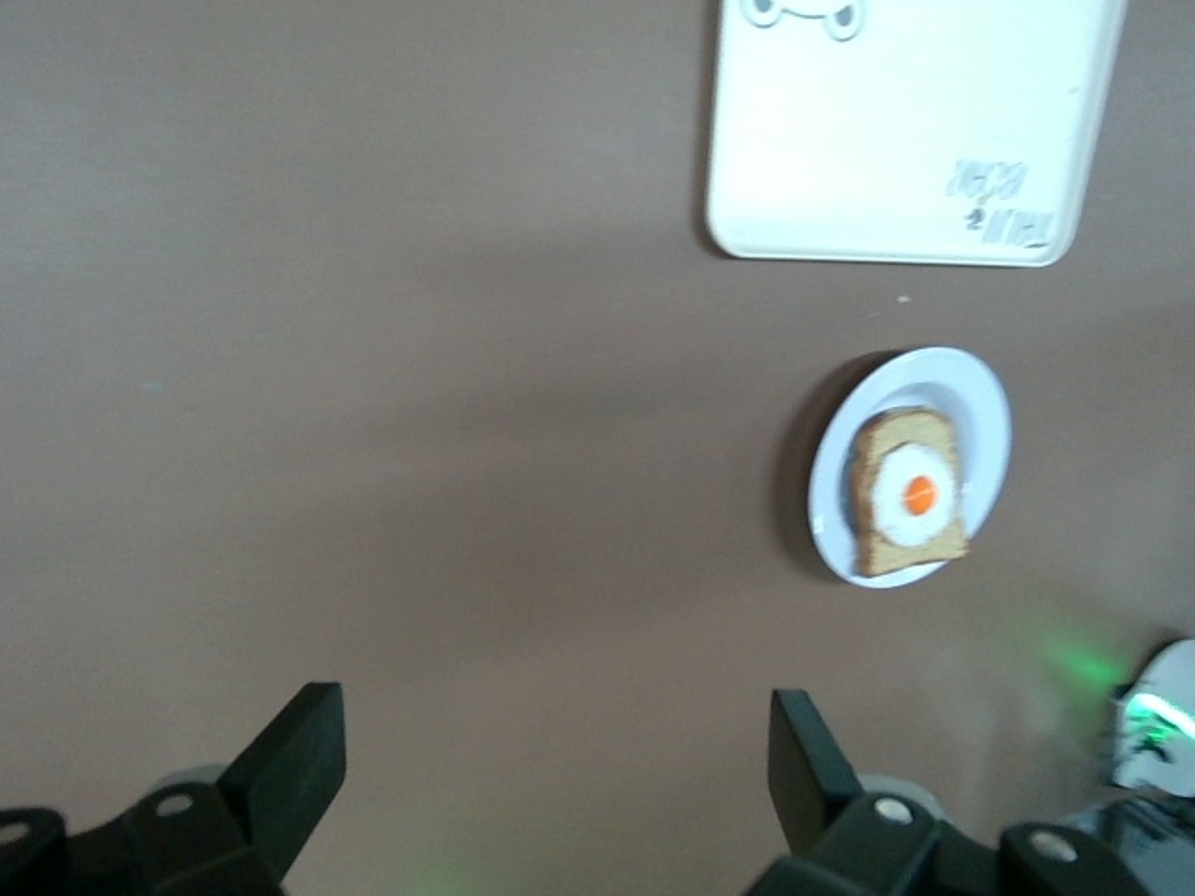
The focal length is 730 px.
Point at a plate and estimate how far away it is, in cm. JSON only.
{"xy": [947, 381], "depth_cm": 61.9}
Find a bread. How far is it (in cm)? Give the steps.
Location: (889, 430)
Opposite edges: (898, 409), (913, 565)
Span in the image = sqrt((913 - 898)^2 + (565 - 409)^2) = 157 px
Actual span: about 13.9 cm
Depth = focal length * actual span / span in the image = 730 * 13.9 / 157 = 64.6 cm
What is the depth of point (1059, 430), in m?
0.74
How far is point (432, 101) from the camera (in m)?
0.43
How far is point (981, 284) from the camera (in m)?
0.64
